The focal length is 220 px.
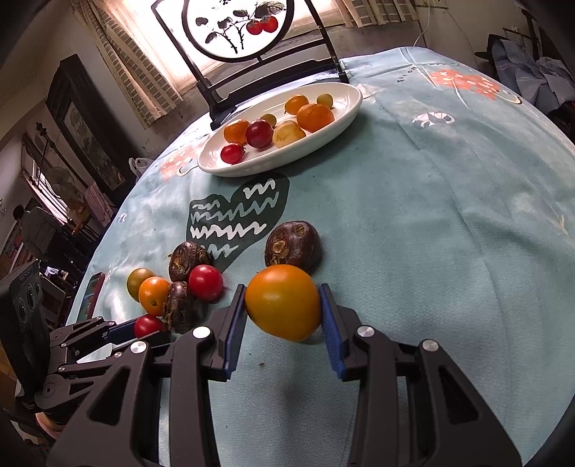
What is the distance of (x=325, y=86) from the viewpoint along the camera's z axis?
313 mm

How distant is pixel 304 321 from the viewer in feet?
0.330

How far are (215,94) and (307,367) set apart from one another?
0.661m

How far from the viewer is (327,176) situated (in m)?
0.202

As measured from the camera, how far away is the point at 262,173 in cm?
25.3

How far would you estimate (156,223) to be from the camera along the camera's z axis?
31.6 centimetres

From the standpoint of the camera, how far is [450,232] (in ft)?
0.381

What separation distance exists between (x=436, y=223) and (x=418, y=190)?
0.111 feet

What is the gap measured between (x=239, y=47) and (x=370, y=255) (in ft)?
1.871

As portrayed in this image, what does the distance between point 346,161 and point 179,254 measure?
185 millimetres

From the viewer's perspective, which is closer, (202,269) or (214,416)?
(214,416)

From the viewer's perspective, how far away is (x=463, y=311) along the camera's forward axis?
8.6 cm

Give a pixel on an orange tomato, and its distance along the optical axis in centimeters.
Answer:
[283, 301], 9.9 centimeters

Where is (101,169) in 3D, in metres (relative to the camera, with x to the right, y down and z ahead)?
(-1.520, -0.542, 1.298)

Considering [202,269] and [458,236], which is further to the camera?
[202,269]

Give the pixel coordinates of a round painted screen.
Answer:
(238, 28)

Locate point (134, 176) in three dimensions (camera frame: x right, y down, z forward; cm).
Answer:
(-112.4, -43.5, 133.2)

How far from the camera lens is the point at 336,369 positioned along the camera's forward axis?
0.229 ft

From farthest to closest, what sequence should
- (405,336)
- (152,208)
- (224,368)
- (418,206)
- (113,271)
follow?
(152,208)
(113,271)
(418,206)
(405,336)
(224,368)
